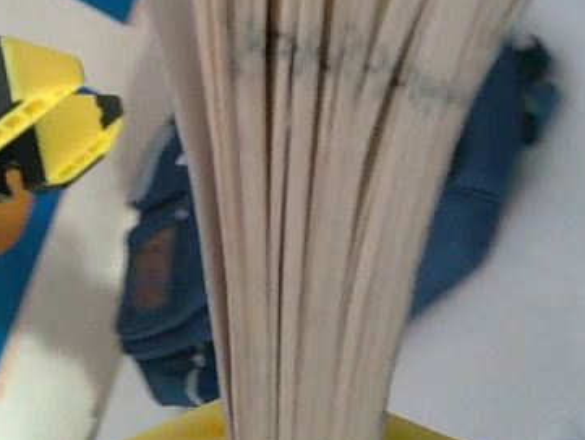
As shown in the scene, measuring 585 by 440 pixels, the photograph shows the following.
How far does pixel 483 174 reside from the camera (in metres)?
0.369

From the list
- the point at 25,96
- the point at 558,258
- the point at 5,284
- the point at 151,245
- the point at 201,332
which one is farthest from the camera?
the point at 5,284

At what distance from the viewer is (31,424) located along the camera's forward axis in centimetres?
78.9

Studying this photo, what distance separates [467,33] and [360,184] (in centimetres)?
1.5

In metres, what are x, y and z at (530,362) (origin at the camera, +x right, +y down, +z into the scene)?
(0.130, 0.078, 0.349)

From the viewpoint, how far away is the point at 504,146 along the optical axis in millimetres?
372

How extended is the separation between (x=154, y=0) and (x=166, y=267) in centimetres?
54.1

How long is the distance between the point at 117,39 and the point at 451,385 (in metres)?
0.692

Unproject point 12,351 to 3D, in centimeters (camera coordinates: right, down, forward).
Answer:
(-34.4, 16.1, 77.9)

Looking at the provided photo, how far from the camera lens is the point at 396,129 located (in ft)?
0.174

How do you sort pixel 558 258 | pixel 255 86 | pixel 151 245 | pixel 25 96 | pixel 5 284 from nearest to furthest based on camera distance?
pixel 255 86 < pixel 25 96 < pixel 558 258 < pixel 151 245 < pixel 5 284

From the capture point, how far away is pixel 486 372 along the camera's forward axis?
0.370 metres

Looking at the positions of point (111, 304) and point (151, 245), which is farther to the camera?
point (111, 304)

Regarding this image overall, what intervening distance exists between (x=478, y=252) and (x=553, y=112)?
3.94 inches

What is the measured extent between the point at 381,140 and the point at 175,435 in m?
0.046

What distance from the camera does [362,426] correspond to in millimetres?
56

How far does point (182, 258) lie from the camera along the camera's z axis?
0.563 m

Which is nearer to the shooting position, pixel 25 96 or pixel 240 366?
pixel 240 366

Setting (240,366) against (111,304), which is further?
(111,304)

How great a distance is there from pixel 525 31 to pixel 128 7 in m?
0.620

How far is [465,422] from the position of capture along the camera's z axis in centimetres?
36.9

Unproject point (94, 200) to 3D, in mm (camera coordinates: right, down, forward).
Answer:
(-264, -26, 848)

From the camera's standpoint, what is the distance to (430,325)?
417 millimetres
